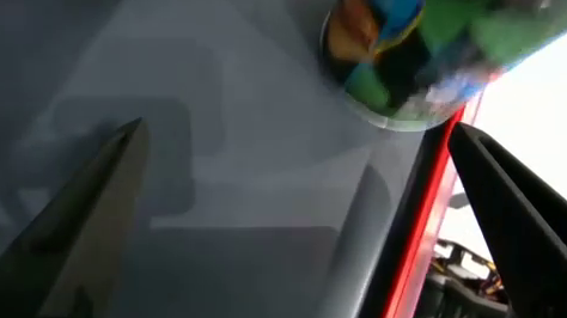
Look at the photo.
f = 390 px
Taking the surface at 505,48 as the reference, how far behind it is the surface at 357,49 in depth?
3.5 cm
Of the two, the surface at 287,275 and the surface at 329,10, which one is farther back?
The surface at 329,10
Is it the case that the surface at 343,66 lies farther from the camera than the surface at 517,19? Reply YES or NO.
YES
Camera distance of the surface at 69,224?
8.9 cm
